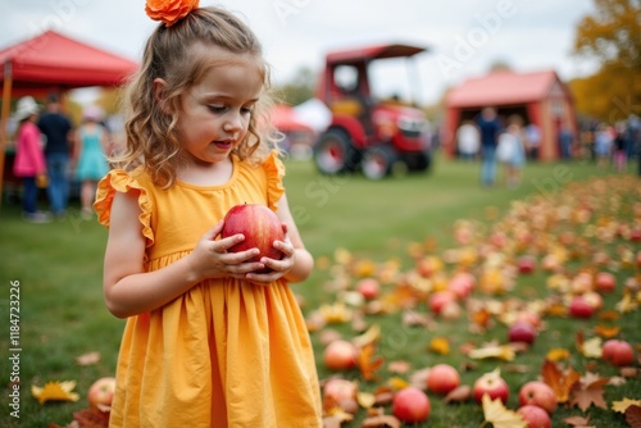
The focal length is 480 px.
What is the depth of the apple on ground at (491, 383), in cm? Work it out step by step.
Opposite edges: (472, 387), (508, 387)
Actual span ~ 17.0 cm
Apparent span = 508 - 472 = 36 px
Distance from the camera = focal length * actual span / apparent span = 480 * 17.0 / 36 = 226.7 cm
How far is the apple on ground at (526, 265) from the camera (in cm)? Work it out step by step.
Opposite edges: (526, 255), (526, 273)
Actual span ~ 17.3 cm
Apparent span = 273 - 255 = 18 px
Distance from the camera = focal length * actual span / apparent span = 480 * 17.3 / 18 = 461.3 cm
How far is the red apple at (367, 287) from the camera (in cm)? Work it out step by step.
Opposite edges: (356, 288), (379, 288)
Actual span ~ 19.1 cm
Apparent span = 379 - 356 = 23 px
Distance from the camera = focal length * actual span / apparent span = 480 * 19.1 / 23 = 398.6 cm
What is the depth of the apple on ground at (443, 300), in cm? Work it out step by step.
Opposite edges: (431, 310), (452, 292)
Actual span ~ 20.9 cm
Apparent span = sqrt((452 - 431)**2 + (310 - 292)**2) = 28 px
Distance from the camera = focal length * actual span / apparent span = 480 * 20.9 / 28 = 358.3 cm
